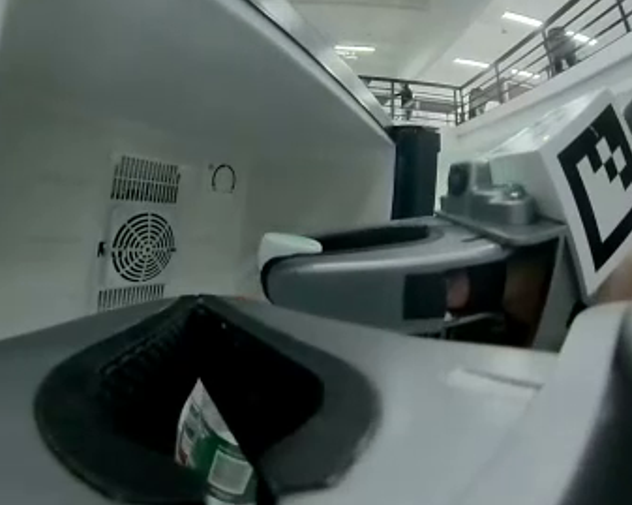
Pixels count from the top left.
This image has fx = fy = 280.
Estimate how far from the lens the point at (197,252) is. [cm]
36.4 centimeters

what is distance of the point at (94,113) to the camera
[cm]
18.5 centimeters

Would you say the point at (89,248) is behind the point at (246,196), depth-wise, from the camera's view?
no

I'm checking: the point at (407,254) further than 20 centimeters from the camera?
no

